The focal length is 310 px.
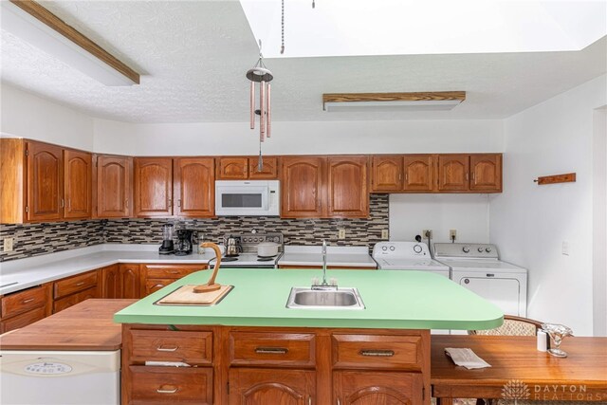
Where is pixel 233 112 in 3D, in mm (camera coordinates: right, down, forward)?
(-703, -909, 3143)

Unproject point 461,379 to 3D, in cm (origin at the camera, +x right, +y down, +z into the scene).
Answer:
(66, 74, 129)

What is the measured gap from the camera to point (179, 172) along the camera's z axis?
3.53 metres

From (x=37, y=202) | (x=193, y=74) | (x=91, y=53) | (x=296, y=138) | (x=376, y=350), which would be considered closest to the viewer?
(x=376, y=350)

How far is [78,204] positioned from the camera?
10.3 feet

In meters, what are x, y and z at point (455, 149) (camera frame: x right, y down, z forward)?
(1.65, -0.58, 3.37)

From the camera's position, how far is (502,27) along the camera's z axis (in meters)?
1.87

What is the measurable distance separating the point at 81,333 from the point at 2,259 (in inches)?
75.5

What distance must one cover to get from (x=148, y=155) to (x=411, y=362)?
3.38 m

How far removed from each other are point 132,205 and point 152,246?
584 mm

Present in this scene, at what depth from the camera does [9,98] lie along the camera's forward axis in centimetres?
246

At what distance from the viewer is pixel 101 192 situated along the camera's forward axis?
11.1 ft

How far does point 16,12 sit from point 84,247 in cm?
284

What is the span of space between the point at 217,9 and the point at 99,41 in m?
0.80

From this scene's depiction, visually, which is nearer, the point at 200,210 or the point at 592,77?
the point at 592,77

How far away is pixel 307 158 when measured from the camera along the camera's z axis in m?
3.45

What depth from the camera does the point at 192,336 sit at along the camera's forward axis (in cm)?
141

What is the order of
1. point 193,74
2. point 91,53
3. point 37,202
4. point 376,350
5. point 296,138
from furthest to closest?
point 296,138, point 37,202, point 193,74, point 91,53, point 376,350

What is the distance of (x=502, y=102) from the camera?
2.81 meters

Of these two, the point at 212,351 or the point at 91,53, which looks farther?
the point at 91,53

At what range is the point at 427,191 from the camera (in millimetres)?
3365

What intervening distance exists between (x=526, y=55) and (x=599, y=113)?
833 mm
